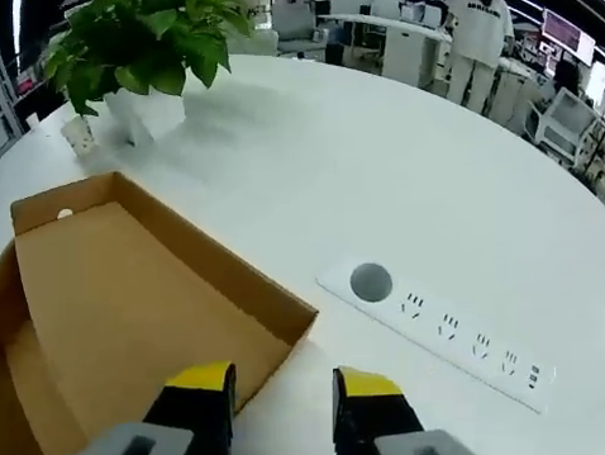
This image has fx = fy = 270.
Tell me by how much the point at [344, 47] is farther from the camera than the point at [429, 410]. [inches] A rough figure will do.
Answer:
118 inches
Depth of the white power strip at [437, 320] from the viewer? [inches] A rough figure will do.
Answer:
8 inches
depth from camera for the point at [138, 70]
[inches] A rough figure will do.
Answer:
11 inches
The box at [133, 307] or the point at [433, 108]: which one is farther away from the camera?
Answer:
the point at [433, 108]
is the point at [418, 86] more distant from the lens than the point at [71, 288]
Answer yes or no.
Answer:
yes
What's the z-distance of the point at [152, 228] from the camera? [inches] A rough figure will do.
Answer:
10 inches
